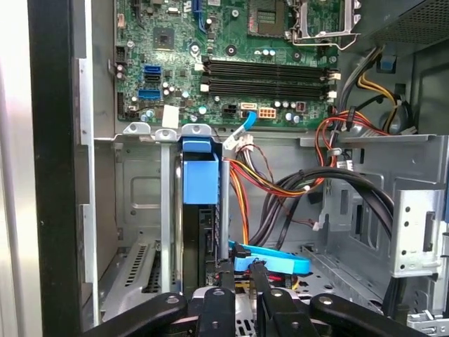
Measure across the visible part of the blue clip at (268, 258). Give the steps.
Real size ≈ 4.8 cm
Endpoints: (235, 257), (309, 261)
Apparent size = √((309 − 235)² + (261 − 257)²) = 74 px
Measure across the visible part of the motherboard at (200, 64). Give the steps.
Real size ≈ 24.8 cm
Endpoints: (114, 64), (336, 64)
Apparent size = 336 − 114 = 222 px
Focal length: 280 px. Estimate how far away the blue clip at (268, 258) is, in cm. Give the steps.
Depth = focal length × real size ÷ apparent size = 280 × 4.8 ÷ 74 = 18.2 cm
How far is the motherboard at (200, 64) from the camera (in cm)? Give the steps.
Depth = focal length × real size ÷ apparent size = 280 × 24.8 ÷ 222 = 31.3 cm
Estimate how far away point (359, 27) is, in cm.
29.6
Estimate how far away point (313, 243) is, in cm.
35.7
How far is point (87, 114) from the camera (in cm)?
14.7
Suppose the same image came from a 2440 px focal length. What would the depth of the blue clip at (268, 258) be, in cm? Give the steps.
Depth = focal length × real size ÷ apparent size = 2440 × 4.8 ÷ 74 = 158.3 cm
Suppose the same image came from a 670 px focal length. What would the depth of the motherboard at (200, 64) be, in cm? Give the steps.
Depth = focal length × real size ÷ apparent size = 670 × 24.8 ÷ 222 = 74.8 cm
